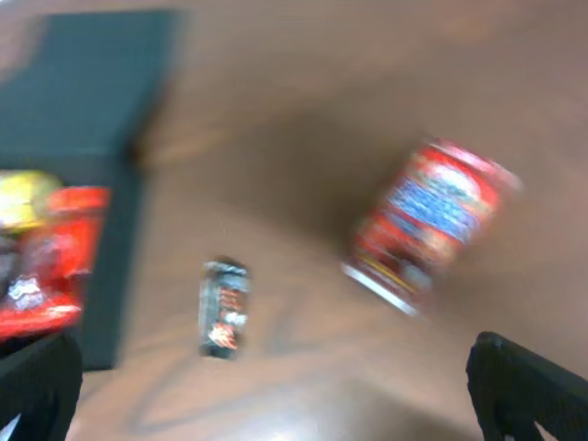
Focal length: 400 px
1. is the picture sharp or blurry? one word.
blurry
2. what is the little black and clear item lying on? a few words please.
on a brown surface
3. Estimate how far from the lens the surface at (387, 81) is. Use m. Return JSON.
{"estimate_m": 0.423}
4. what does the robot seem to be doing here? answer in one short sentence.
it seems to be packing small packets into a box.
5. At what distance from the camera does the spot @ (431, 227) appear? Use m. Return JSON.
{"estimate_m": 0.322}
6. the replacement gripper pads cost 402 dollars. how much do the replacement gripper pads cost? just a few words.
402 dollars
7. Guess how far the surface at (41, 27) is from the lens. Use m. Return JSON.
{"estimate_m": 0.482}
